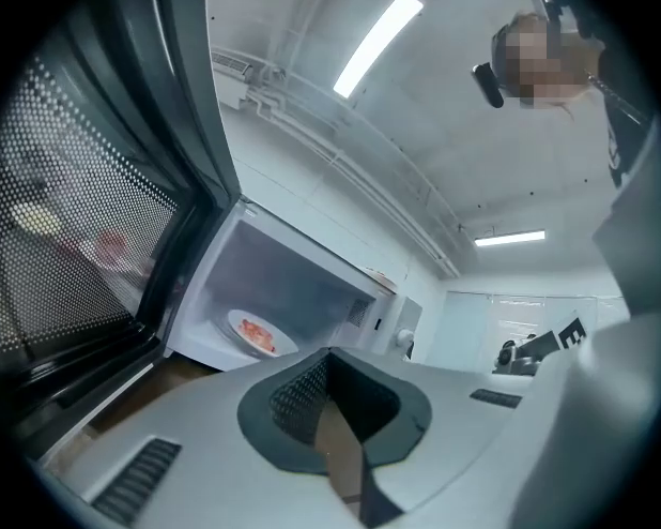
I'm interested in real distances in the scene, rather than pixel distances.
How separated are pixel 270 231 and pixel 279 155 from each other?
105.13 inches

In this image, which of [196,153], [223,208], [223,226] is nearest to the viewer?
[196,153]

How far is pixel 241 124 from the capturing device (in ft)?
6.242

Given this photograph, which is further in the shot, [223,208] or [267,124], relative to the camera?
[267,124]

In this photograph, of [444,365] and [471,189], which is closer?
[471,189]

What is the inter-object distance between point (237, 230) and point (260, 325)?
0.200 m

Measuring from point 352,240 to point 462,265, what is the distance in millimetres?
3125

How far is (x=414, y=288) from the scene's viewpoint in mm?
3267

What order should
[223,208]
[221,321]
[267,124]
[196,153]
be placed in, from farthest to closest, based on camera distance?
[267,124] → [221,321] → [223,208] → [196,153]

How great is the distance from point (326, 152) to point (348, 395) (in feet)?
8.545

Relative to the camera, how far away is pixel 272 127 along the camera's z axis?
2116mm

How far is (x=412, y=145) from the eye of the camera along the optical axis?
2.230 m

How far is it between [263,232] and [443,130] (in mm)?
3100

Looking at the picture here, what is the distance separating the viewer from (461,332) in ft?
9.094

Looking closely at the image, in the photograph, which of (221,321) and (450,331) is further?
(450,331)

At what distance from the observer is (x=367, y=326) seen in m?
0.303

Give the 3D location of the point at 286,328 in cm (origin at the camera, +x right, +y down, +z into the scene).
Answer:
(-13.1, 18.8, 44.9)

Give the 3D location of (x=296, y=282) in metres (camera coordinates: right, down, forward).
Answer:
(-0.104, 0.055, 0.493)

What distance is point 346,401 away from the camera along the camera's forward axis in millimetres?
78

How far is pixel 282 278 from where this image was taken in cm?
47.7

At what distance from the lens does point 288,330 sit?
438 millimetres

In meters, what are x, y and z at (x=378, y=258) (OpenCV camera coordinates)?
(0.871, -0.107, 2.889)

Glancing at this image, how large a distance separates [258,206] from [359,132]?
113.00 inches
